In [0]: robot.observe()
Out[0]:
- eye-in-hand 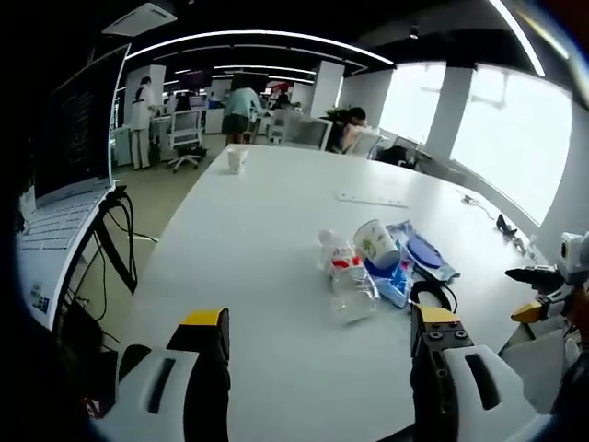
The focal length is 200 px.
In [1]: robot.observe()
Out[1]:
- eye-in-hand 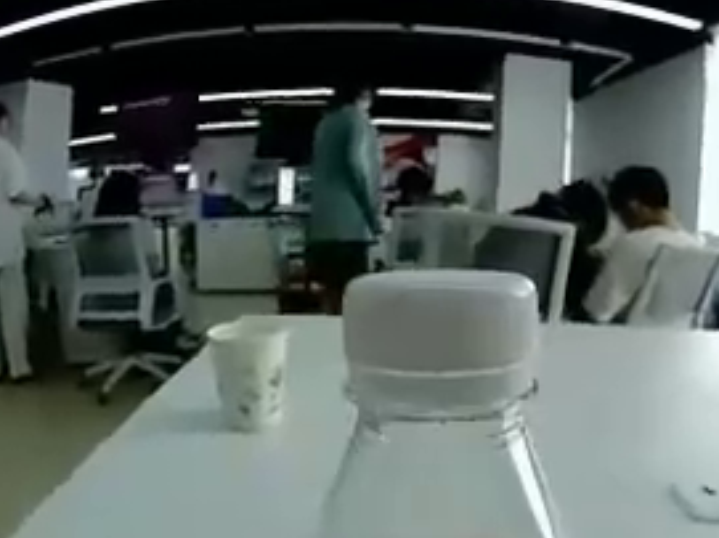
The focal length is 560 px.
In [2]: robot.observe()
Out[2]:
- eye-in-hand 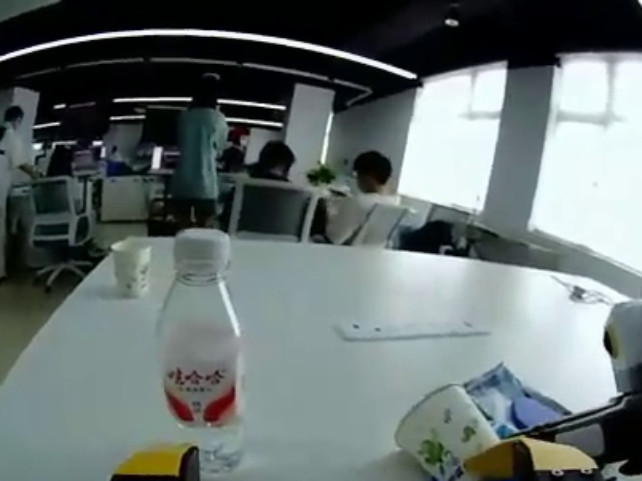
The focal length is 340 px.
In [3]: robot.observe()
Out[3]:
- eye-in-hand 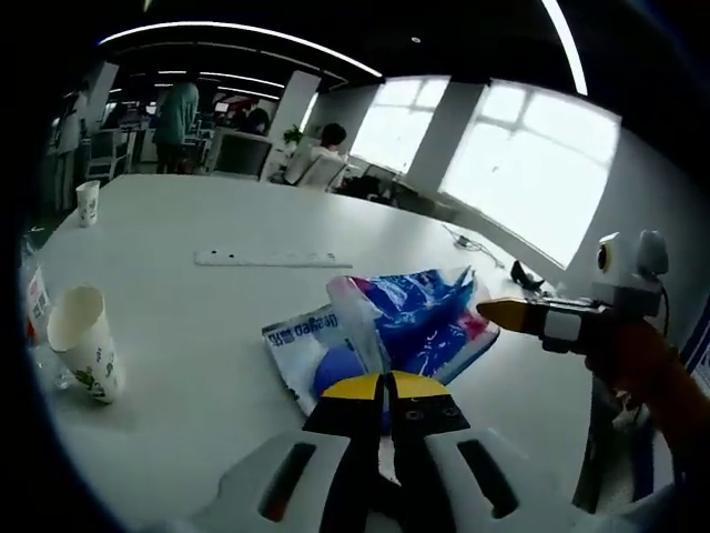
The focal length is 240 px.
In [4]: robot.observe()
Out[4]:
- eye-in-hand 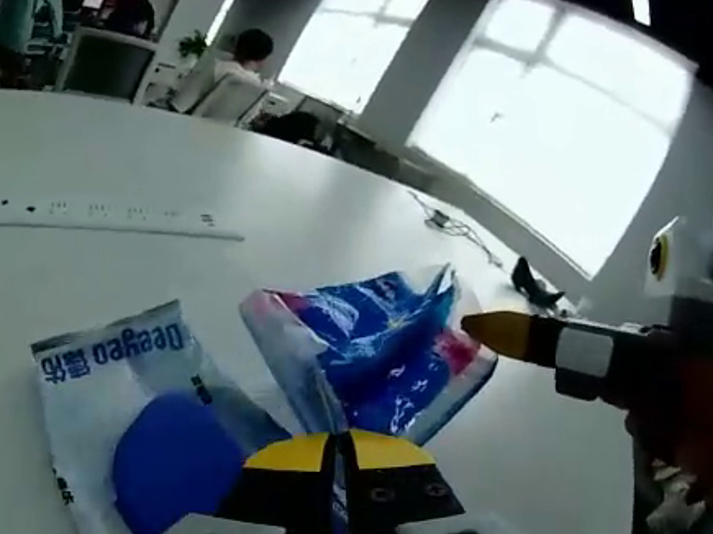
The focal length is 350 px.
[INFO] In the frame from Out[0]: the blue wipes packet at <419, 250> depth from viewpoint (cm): 42.4
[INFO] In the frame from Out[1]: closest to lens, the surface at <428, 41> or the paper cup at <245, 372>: paper cup at <245, 372>
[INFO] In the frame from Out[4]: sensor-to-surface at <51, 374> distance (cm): 11.7
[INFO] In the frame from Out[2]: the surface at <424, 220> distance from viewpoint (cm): 309.8
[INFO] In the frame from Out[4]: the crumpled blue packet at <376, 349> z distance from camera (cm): 14.6
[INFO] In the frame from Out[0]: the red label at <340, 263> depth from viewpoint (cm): 29.4
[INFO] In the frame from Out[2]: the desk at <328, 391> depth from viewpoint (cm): 33.1
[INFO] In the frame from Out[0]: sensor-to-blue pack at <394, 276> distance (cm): 32.4
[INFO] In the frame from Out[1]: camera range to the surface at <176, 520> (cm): 31.3
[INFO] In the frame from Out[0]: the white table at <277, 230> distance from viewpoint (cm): 41.1
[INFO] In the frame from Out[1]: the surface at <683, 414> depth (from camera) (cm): 47.9
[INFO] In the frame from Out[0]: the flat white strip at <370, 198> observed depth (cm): 64.4
